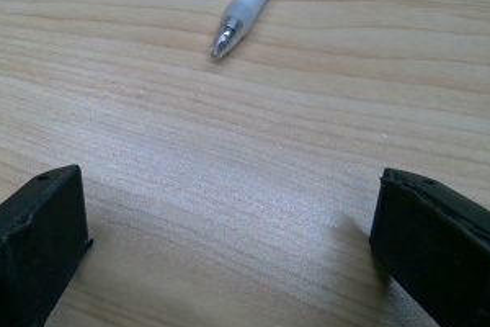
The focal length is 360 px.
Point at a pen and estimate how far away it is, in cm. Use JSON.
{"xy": [244, 10], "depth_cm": 13.1}
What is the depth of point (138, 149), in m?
0.114
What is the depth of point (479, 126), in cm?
11.9
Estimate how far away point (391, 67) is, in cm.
13.0
